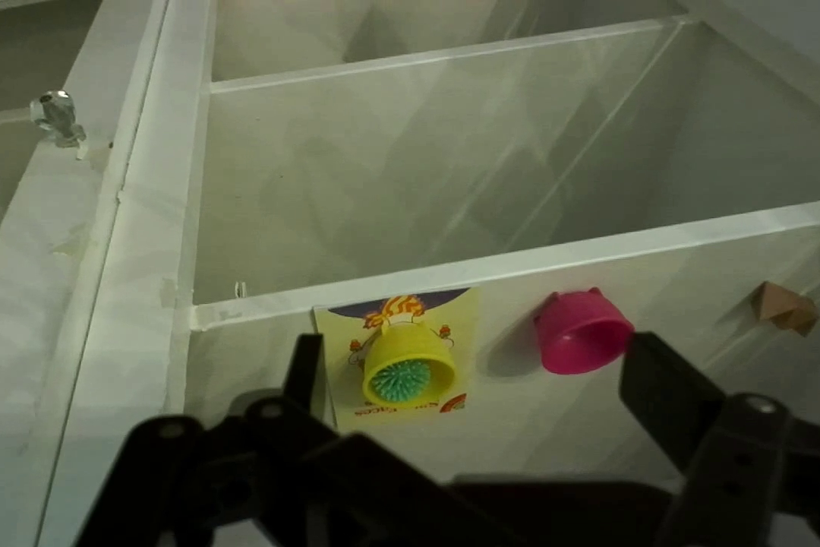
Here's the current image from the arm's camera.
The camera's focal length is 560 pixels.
Prompt: If this photo were rotated a quarter turn anticlockwise, which part would the pink bowl at [569, 327] end up in, top or bottom?
Response: top

Prompt: Suppose something hits the small brown block at [786, 308] on the side opposite the green spiky ball at [402, 380]. Does the small brown block at [786, 308] move right or left in the image?
Response: left

Prompt: Which half of the frame is the better place to drop a tool that must not touch the small brown block at [786, 308], right or left?
Response: left

Prompt: To find the pink bowl at [569, 327] in a copy of this photo flipped top-to-bottom, should you look on the right or left?
Response: right

